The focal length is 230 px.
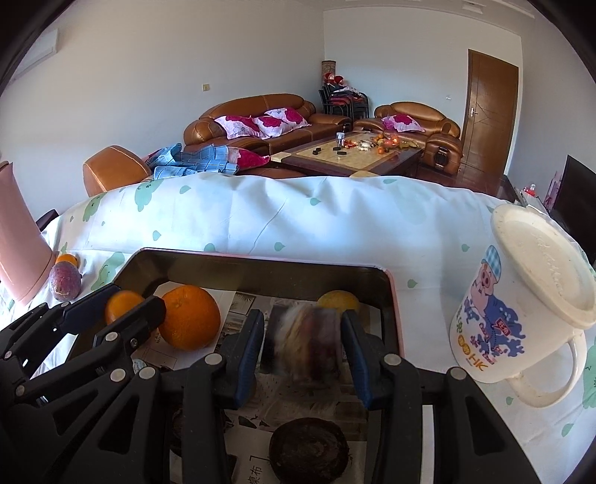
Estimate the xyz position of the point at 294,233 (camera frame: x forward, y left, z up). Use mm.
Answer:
(189, 5, 19)

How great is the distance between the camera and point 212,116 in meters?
2.06

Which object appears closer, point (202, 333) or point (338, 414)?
point (338, 414)

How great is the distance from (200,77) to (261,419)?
302.0 cm

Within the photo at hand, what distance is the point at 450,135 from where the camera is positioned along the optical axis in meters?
2.43

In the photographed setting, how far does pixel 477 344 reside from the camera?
10.2cm

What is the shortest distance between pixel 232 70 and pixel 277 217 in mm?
3135

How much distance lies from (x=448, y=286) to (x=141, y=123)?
2694mm

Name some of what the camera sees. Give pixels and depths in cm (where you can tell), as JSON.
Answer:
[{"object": "dark round fruit", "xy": [308, 451], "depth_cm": 7.6}, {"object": "metal tray", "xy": [261, 263], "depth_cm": 14.8}, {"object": "small yellow fruit", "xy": [337, 300], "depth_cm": 14.5}, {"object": "lidded white cartoon mug", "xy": [522, 305]}]

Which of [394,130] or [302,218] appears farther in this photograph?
[394,130]

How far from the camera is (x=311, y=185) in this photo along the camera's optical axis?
0.667ft

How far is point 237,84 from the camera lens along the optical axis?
226.8 centimetres

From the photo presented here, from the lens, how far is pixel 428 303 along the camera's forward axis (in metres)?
0.16

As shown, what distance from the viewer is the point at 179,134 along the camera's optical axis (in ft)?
6.75

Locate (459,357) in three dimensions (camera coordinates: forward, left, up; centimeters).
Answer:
(12.2, -11.2, -7.2)

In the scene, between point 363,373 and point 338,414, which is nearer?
point 363,373

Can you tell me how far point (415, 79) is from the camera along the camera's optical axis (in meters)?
2.52

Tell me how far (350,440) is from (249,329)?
3.45 inches
